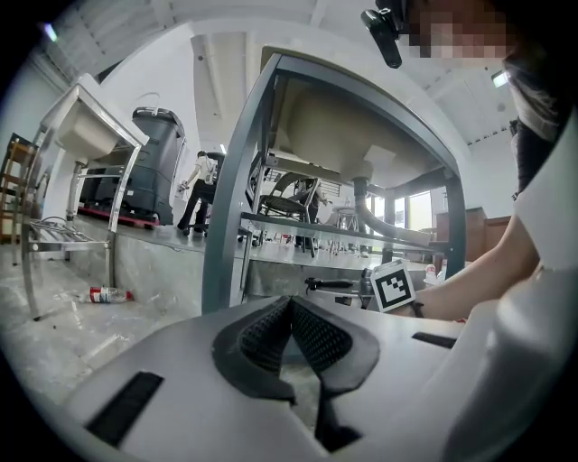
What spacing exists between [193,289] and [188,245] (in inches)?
6.87

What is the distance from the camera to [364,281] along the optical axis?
0.236m

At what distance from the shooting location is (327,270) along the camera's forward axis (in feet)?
1.818

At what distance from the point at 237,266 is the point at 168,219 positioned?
1237 mm

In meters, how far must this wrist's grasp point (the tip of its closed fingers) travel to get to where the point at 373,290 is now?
0.174

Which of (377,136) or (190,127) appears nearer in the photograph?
(377,136)

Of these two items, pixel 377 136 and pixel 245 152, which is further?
pixel 377 136

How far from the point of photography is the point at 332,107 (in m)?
0.225

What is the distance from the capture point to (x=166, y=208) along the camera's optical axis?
103.3 cm

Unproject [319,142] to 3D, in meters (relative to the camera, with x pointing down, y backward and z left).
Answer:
(-0.235, -0.322, -0.080)

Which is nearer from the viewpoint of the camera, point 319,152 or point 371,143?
point 371,143

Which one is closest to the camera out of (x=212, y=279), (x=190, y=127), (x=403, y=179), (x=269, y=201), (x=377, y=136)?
(x=212, y=279)

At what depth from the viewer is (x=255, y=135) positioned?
0.164 meters

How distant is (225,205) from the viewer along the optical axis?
122 millimetres

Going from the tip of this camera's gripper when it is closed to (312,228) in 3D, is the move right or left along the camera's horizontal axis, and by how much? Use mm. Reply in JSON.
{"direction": "right", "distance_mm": 32}

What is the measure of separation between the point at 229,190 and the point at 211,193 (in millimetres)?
1093

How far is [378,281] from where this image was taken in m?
0.191

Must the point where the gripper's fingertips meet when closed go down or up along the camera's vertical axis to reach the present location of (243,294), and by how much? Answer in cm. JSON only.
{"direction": "down", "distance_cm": 18.6}

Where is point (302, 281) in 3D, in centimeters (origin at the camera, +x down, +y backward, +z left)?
(20.9, -53.7, -5.7)

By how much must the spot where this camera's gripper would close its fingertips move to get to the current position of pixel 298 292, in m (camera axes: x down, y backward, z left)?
(0.206, -0.422, -0.031)

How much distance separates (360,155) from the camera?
0.325 m

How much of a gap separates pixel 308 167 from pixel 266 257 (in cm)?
43.3

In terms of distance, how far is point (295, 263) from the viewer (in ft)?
1.760

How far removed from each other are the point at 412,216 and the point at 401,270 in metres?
4.791

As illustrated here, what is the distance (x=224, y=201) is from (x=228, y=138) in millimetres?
7771

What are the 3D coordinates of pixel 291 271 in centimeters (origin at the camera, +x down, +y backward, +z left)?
(16.3, -52.7, -0.9)

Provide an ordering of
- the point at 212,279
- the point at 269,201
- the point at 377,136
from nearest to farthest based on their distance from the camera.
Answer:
the point at 212,279 → the point at 377,136 → the point at 269,201
